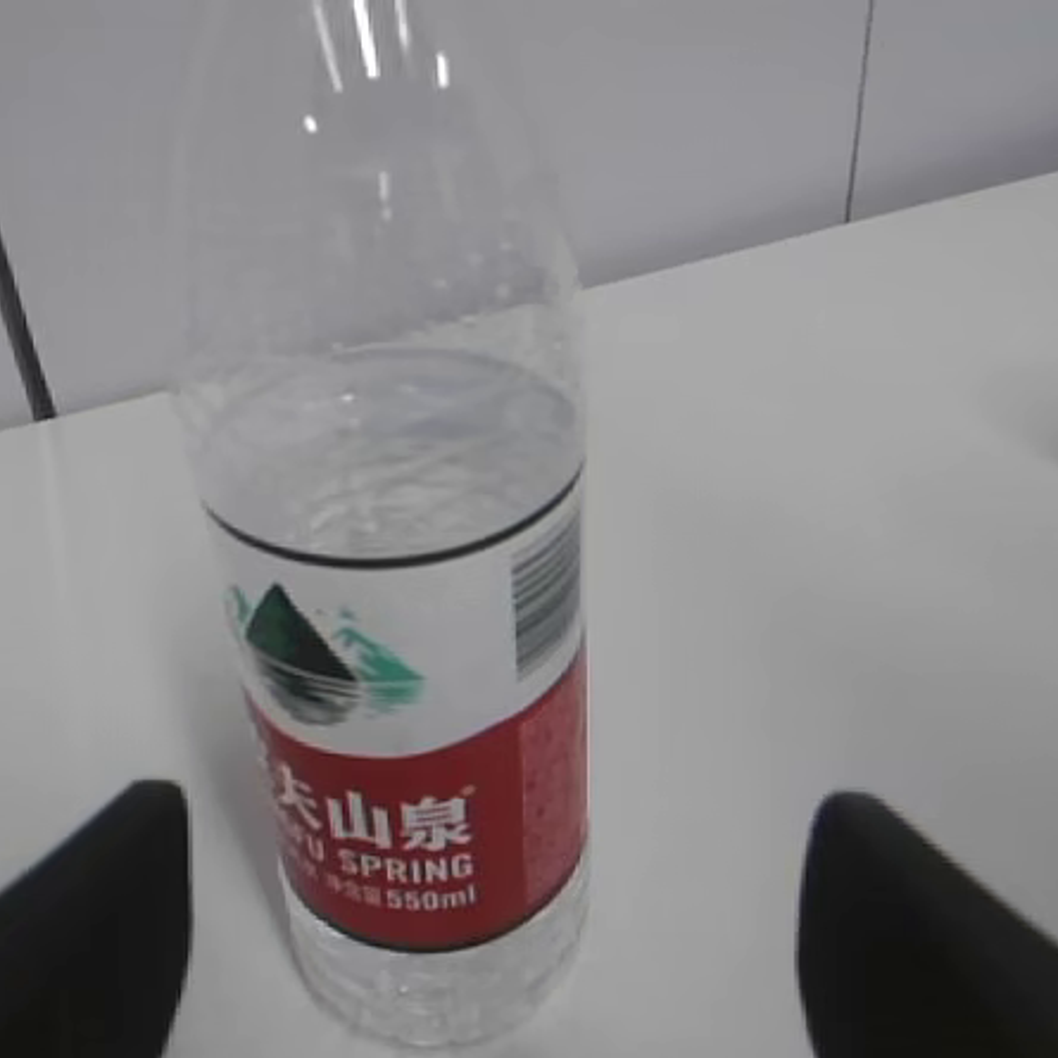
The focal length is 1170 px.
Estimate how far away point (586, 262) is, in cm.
53.1
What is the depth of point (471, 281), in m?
0.510
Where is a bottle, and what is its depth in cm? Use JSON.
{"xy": [381, 381], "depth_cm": 15.4}
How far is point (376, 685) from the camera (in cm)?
16.8
